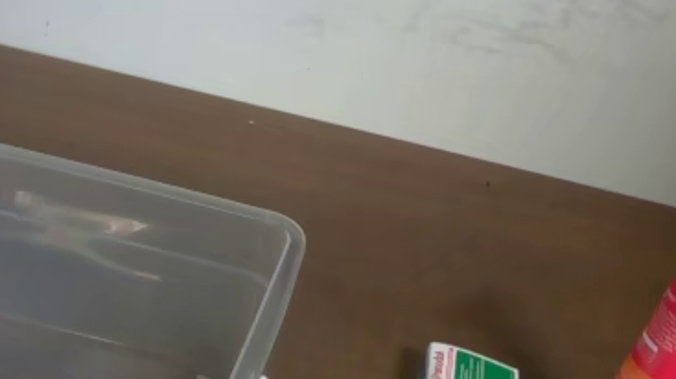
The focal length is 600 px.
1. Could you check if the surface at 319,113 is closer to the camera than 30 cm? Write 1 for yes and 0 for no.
0
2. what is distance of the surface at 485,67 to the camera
58.1 cm.
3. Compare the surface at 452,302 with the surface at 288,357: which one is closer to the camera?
The surface at 288,357.
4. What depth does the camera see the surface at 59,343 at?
31.7 cm.
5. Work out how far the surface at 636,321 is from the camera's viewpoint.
42.4 cm.
